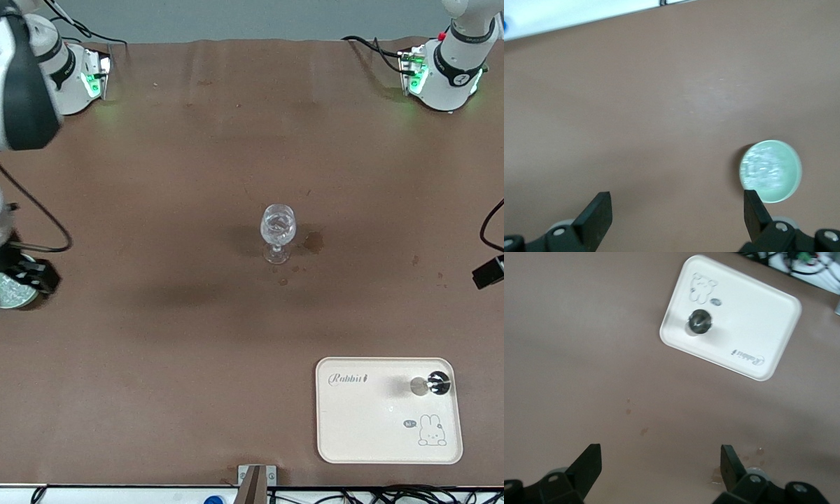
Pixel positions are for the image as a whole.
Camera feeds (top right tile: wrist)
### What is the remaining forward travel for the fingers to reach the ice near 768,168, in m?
0.339 m.

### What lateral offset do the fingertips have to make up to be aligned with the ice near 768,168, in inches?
Right: 7.3 in.

